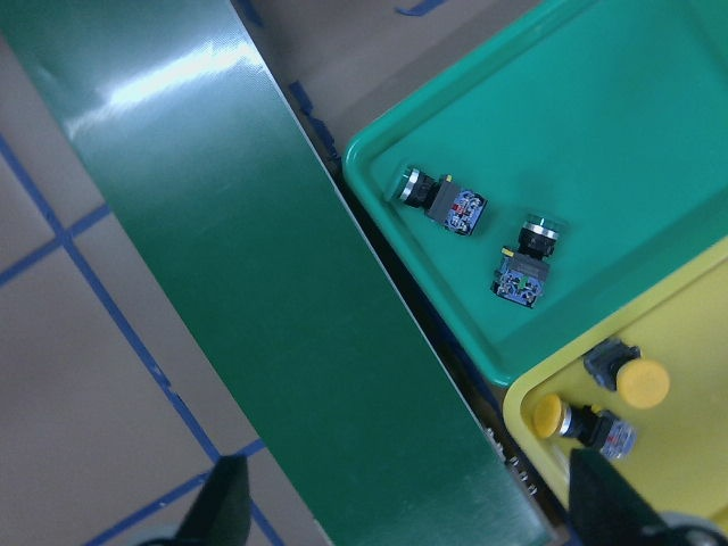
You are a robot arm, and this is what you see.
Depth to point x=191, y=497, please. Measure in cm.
48.4 cm
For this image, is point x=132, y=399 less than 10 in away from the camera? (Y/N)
N
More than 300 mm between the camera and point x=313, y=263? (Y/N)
Y
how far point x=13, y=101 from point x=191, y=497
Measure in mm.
379 mm
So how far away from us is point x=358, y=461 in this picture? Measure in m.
0.404 m
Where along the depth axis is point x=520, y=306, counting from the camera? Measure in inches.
18.3 in
